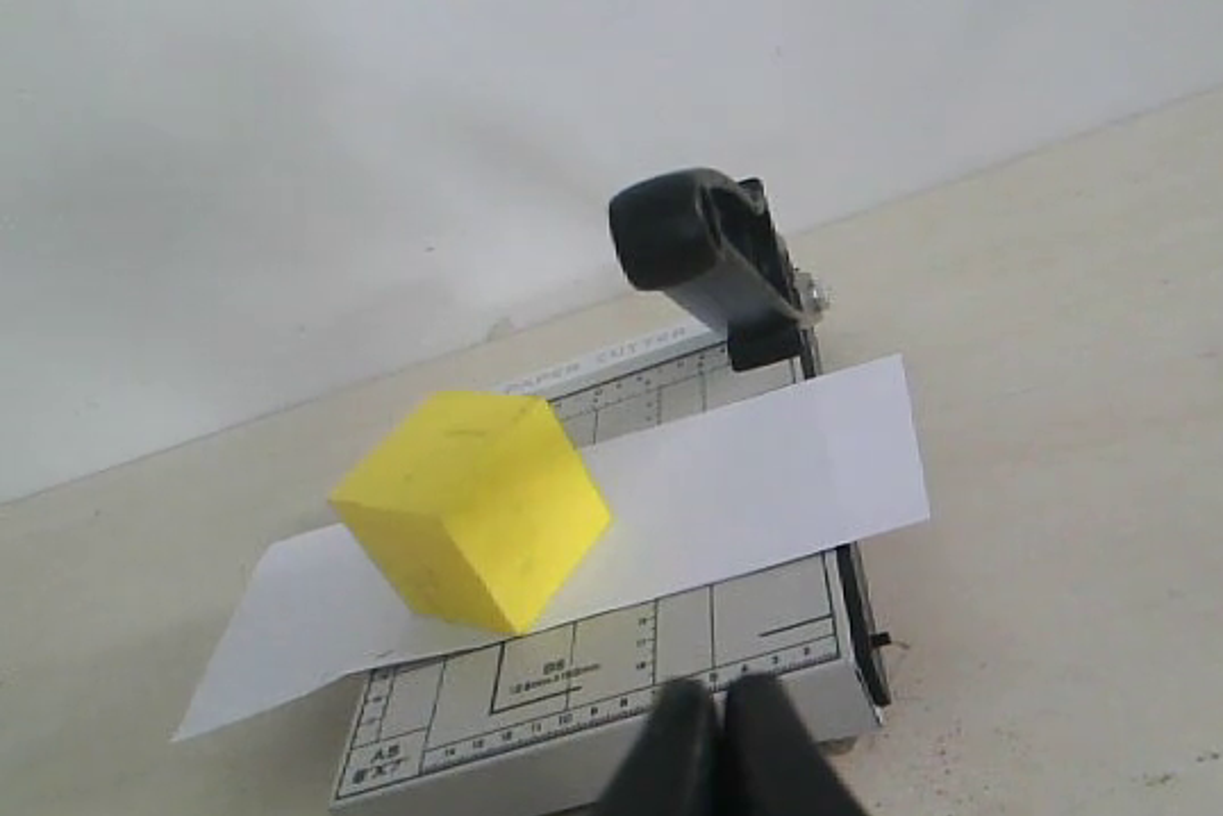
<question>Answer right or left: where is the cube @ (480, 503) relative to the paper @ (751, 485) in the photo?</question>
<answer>left</answer>
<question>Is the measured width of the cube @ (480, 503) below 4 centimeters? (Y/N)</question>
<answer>N</answer>
